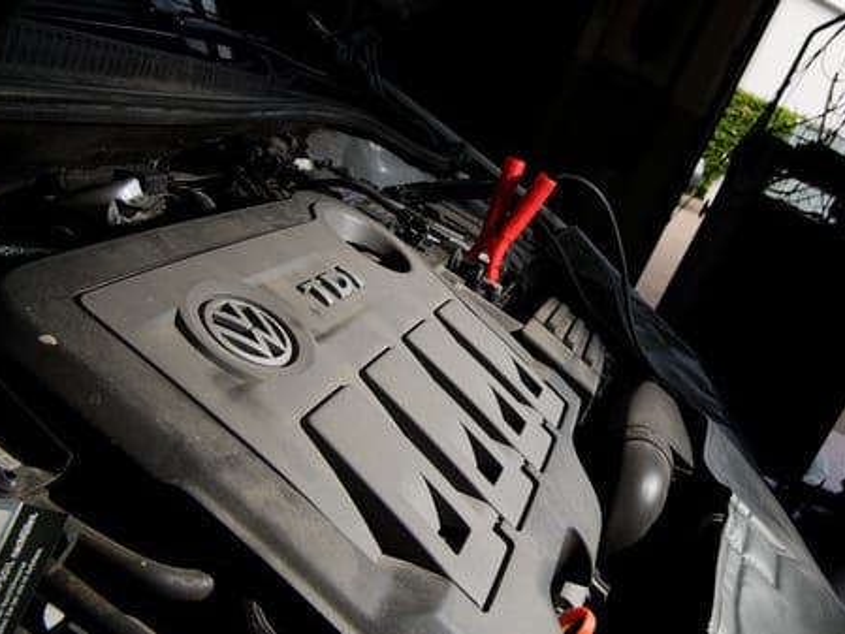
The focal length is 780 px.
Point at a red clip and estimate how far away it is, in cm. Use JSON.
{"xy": [509, 221], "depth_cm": 86.9}
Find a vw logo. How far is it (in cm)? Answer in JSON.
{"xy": [249, 332], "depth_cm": 55.1}
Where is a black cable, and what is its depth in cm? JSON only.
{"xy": [620, 256], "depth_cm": 91.1}
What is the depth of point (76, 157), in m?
0.635
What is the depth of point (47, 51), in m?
0.631
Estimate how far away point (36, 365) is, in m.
0.468
